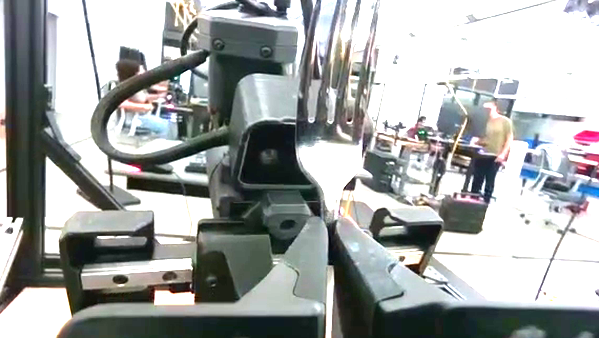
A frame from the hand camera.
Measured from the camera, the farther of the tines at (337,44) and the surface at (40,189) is the surface at (40,189).
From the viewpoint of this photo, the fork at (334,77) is 11.5cm away.
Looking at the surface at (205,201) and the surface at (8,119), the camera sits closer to the surface at (8,119).
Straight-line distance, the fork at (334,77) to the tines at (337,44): 1.0cm.
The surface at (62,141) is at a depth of 48.1cm.
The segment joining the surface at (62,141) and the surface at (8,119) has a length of 6.5cm.
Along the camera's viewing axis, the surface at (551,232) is 441.9cm out.
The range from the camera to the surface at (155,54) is 492.3cm.
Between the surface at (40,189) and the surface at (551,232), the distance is 544.9cm.
